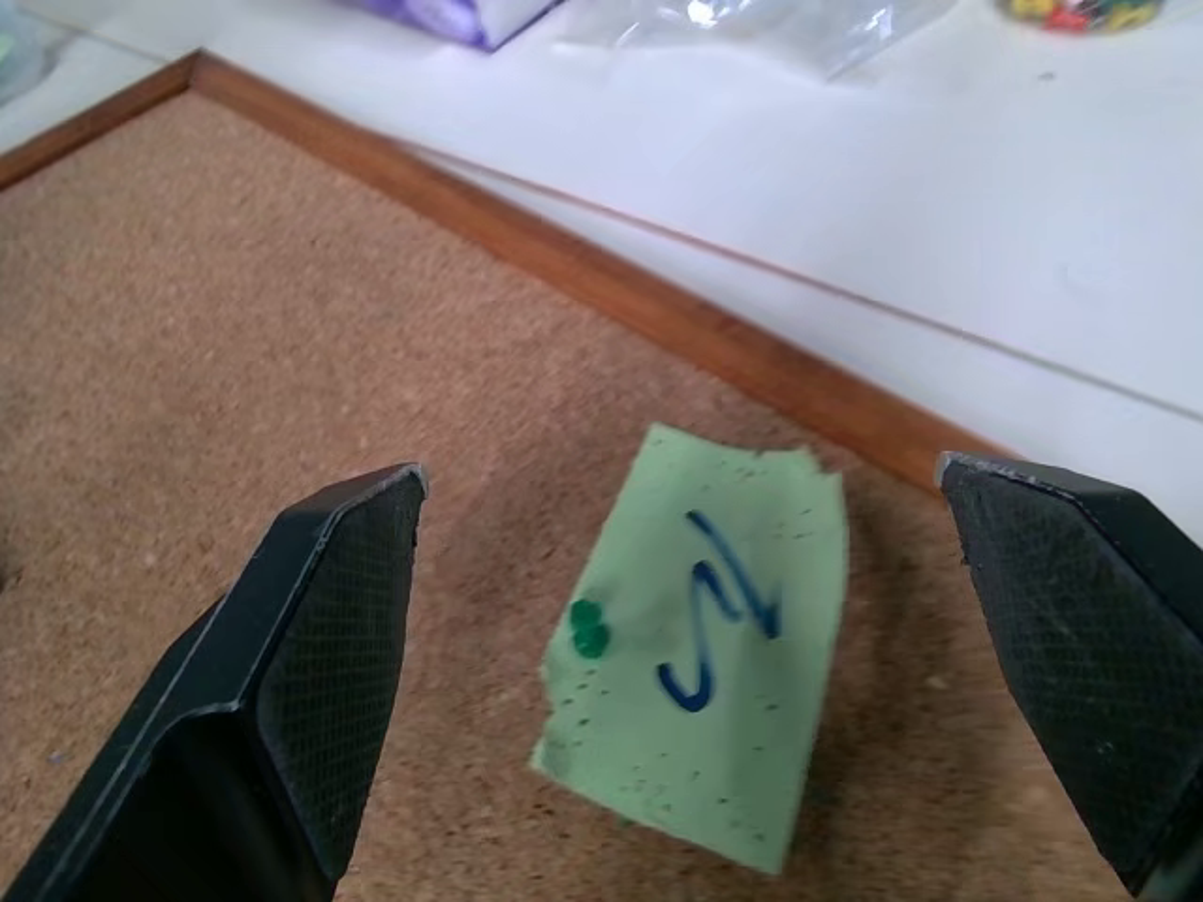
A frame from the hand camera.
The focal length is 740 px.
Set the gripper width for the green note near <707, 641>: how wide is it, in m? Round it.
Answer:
0.05 meters
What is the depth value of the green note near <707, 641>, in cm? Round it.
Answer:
14 centimeters
